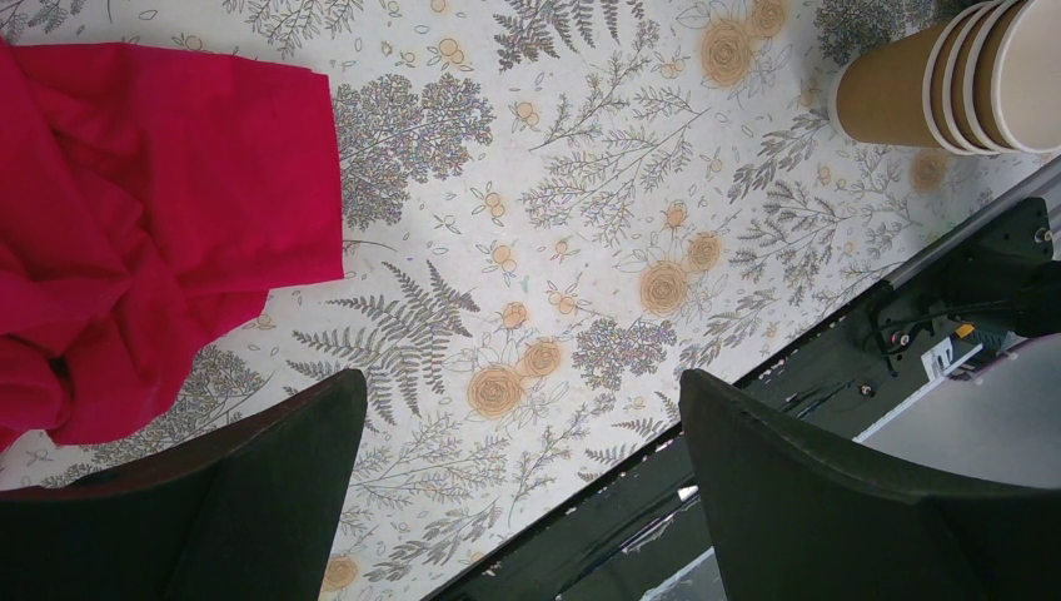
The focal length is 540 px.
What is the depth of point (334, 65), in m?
0.313
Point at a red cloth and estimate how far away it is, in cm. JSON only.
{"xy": [139, 213], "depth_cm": 28.3}
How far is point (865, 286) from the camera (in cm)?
46.2
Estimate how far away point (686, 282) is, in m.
0.411
